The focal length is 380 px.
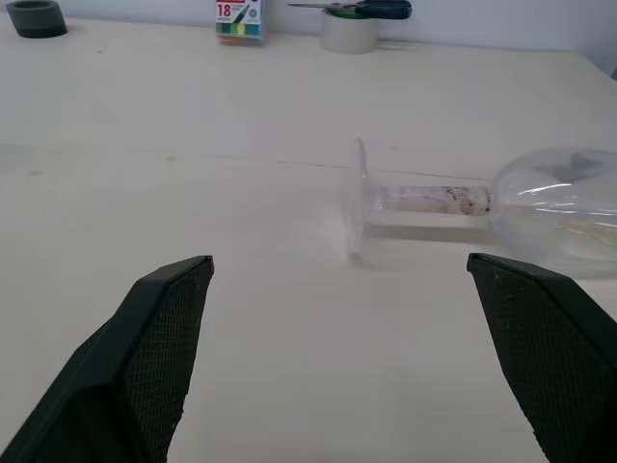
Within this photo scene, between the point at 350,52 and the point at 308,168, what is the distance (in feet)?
0.977

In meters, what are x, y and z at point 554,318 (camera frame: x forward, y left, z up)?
(0.069, -0.046, -0.016)

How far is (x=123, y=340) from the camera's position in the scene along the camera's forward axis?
0.202ft

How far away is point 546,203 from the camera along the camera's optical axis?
237mm

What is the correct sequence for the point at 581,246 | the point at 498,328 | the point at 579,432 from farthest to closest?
the point at 581,246 > the point at 498,328 > the point at 579,432

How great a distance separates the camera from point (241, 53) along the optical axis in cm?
50.0

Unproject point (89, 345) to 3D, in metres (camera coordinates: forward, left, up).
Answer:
(0.064, 0.036, -0.019)

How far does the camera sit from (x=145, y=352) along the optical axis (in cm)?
6.3

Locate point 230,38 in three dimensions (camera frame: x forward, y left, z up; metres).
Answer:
(0.525, 0.101, 0.268)

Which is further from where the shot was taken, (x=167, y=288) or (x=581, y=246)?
(x=581, y=246)

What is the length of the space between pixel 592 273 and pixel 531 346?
7.01 inches

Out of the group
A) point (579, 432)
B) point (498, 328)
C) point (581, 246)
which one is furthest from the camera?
point (581, 246)

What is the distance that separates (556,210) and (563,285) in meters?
0.191

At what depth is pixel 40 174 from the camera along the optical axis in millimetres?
275

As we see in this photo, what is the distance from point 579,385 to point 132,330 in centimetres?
7.5

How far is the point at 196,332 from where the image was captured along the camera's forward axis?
0.086m

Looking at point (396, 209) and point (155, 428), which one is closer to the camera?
point (155, 428)

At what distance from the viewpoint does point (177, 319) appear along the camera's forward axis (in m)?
0.075

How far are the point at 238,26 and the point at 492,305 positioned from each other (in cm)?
52.9

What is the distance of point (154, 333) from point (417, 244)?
0.649 ft

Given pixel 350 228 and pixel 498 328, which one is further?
pixel 350 228

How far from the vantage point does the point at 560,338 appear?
0.221 ft

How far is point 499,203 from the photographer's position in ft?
0.791
